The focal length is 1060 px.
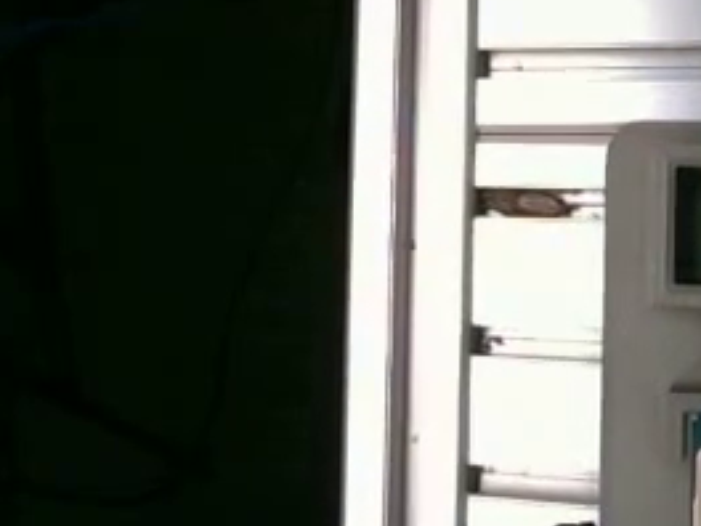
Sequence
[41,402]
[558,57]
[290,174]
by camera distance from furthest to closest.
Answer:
[41,402], [290,174], [558,57]

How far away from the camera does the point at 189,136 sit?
1.158 m

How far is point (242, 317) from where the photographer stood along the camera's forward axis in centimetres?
113.9

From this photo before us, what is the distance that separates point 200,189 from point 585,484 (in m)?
0.906

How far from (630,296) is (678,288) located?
0.107ft

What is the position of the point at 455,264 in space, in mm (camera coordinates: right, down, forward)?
(30, 0, 297)

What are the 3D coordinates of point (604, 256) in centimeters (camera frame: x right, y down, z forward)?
(6.8, -0.2, 27.9)

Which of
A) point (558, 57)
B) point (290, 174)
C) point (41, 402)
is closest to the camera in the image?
point (558, 57)

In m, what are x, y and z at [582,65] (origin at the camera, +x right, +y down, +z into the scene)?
(0.065, -0.055, 0.286)

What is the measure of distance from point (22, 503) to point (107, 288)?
10.43 inches

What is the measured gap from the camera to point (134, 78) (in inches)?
46.46

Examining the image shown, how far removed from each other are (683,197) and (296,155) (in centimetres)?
86.1

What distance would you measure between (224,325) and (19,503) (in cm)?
32.5

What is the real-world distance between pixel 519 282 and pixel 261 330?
852 mm

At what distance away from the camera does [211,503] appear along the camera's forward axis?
3.787 feet

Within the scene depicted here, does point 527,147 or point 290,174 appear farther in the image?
point 290,174

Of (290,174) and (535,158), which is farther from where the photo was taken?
(290,174)

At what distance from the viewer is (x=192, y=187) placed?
1158mm

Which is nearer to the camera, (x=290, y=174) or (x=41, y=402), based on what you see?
(x=290, y=174)

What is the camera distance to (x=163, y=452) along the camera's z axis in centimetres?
117.3

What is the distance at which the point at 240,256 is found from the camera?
1.139 m

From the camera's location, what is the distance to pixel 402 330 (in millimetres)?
305

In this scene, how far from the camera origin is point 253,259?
1.134 m
